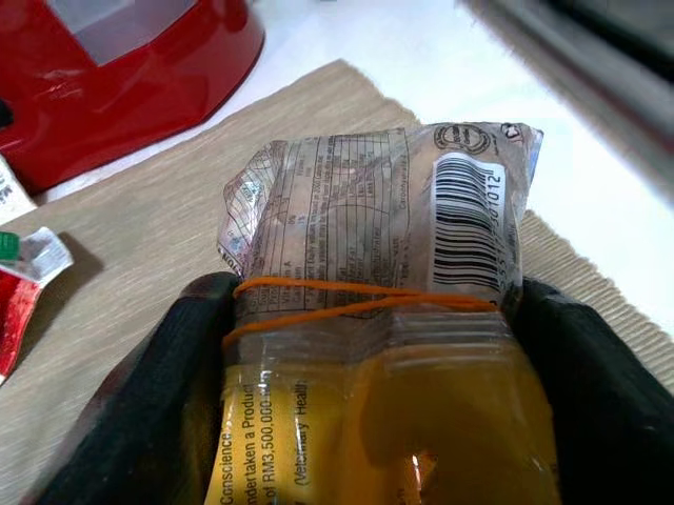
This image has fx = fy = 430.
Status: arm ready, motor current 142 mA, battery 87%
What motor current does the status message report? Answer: 142 mA
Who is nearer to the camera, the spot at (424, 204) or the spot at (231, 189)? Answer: the spot at (424, 204)
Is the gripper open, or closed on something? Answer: Closed on the plastic packet.
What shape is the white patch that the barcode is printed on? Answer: The white barcode patch is roughly a rectangle.
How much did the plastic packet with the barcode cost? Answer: Can't tell from the photo.
